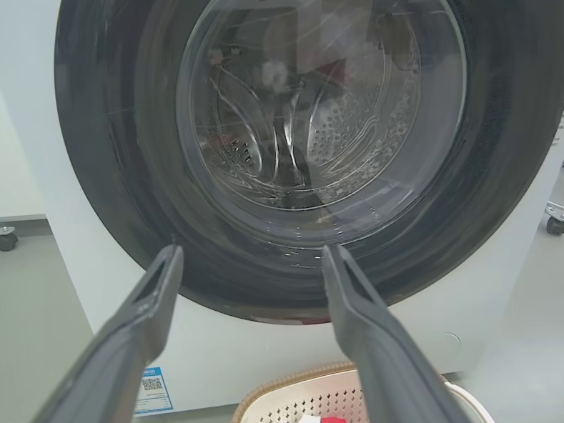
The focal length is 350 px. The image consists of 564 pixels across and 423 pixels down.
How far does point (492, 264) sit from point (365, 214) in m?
0.216

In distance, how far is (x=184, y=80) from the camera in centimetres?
33.6

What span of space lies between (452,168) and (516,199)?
86 millimetres

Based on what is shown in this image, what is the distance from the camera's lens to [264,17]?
346 millimetres

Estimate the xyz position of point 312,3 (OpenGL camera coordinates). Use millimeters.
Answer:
(28, 196, -350)

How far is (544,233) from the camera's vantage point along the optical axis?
1173 millimetres

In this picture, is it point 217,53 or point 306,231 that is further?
point 306,231

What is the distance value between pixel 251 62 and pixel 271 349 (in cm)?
38.6

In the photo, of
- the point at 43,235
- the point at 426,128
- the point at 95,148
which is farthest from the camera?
the point at 43,235

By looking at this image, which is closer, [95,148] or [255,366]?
[95,148]

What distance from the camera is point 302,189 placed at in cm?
44.6

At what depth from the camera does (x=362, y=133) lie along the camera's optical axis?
0.443 metres

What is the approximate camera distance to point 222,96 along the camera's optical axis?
373 mm

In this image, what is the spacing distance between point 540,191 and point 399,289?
0.706 feet

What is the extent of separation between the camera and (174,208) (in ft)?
1.225

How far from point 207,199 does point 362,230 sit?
20.0 centimetres

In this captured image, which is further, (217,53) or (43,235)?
(43,235)

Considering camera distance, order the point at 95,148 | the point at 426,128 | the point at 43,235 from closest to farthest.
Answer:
the point at 95,148, the point at 426,128, the point at 43,235

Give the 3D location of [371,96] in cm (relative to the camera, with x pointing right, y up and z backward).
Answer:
(10.1, 13.0, -42.1)

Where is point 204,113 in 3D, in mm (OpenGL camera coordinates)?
(-80, 102, -369)

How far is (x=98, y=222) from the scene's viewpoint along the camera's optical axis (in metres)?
0.371

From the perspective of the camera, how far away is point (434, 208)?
45.1cm

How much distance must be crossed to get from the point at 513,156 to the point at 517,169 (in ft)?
0.057
